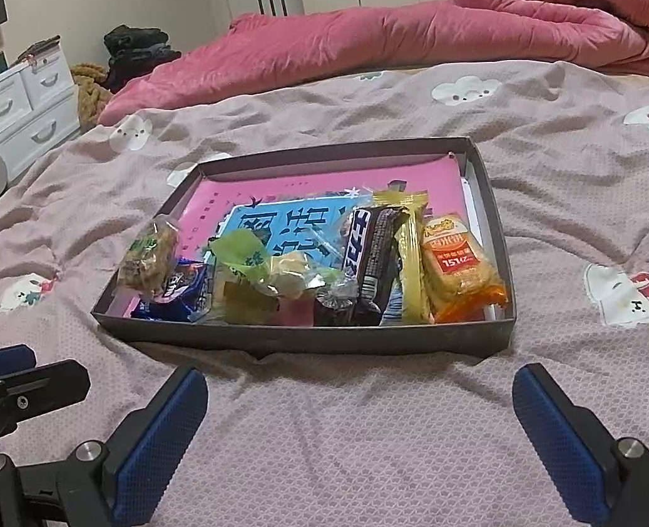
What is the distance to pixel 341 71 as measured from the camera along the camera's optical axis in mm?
713

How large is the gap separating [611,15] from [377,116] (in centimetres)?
70.7

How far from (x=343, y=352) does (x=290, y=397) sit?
0.042m

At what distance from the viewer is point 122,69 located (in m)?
1.691

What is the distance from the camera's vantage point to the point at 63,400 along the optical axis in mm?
129

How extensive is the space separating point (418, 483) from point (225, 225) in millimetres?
287

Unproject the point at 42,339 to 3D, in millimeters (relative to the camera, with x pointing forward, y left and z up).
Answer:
(290, 272, -72)

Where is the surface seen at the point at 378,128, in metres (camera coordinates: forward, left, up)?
(0.431, -0.061, 0.160)

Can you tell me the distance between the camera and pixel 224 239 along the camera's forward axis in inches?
9.87

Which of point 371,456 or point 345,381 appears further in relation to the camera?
point 345,381

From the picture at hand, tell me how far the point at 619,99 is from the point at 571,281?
40.4 cm

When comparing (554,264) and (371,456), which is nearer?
(371,456)

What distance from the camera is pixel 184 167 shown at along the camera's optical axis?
0.478 m

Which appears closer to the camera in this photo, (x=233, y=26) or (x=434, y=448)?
(x=434, y=448)

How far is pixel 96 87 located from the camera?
1.454m

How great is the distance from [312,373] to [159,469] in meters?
0.155

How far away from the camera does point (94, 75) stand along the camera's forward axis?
1.483 metres

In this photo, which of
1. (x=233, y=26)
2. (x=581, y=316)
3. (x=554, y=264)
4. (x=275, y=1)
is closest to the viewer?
(x=581, y=316)

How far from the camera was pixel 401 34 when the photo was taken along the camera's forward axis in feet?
2.175

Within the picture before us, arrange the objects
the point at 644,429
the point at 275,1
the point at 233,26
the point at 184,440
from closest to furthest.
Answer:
the point at 184,440, the point at 644,429, the point at 233,26, the point at 275,1

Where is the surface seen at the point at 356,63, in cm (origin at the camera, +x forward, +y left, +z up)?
(70.6, -5.8, 40.8)

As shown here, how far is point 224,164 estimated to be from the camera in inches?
16.41

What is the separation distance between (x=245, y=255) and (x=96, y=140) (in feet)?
1.774
